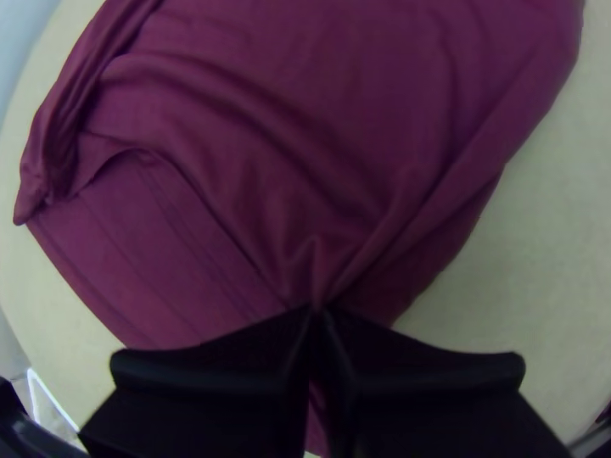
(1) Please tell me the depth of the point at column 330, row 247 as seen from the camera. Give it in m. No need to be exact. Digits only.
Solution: 0.13
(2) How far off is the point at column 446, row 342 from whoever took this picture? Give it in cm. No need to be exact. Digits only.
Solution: 12
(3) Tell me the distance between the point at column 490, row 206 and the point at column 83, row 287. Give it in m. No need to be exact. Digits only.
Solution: 0.27
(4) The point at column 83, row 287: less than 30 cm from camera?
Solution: Yes
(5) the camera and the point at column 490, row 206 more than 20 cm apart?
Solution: No
